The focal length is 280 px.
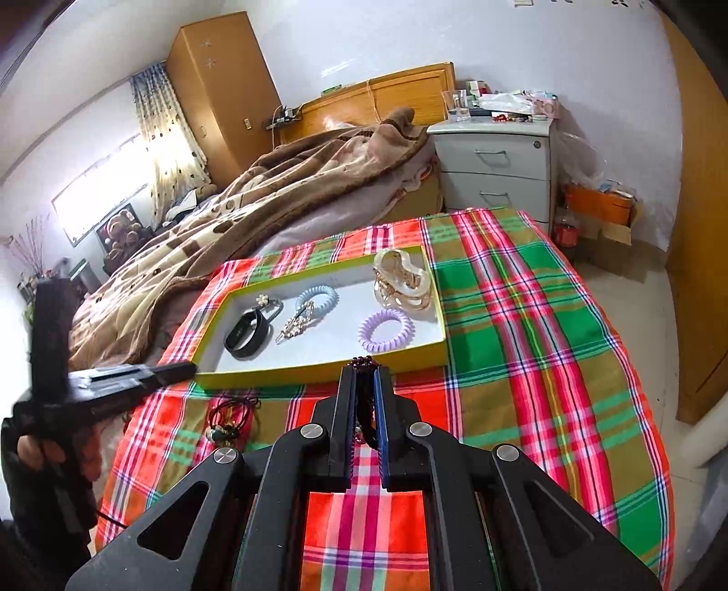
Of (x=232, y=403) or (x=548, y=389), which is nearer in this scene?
(x=548, y=389)

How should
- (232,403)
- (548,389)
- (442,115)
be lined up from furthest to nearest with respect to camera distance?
(442,115) → (232,403) → (548,389)

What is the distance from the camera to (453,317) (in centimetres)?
26.6

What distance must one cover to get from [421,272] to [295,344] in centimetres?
15.4

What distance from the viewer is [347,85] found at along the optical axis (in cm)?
131.4

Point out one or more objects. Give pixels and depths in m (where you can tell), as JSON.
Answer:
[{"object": "brown blanket", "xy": [255, 218], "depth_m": 0.653}, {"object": "purple coil tie", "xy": [386, 331]}, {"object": "dark beaded bracelet", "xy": [363, 363]}, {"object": "black band", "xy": [248, 335]}, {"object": "grey nightstand", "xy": [496, 168], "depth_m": 0.722}, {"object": "necklace", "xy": [230, 421]}]

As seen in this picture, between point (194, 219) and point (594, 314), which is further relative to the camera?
point (194, 219)

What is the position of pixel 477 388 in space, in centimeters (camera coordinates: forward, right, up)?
(20.2, 9.2, -6.5)

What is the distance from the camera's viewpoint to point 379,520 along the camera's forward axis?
148mm

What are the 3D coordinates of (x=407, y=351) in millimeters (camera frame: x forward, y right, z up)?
(215, 35, -36)

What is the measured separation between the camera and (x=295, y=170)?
3.487ft

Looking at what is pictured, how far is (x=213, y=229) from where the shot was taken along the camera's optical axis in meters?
0.865

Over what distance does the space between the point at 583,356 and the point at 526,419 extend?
81 mm

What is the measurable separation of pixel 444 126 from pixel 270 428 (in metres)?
0.943

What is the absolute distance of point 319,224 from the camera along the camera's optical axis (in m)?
0.665

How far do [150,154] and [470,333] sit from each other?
9.205ft

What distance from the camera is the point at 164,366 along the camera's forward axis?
0.190 meters

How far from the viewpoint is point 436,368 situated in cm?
22.9
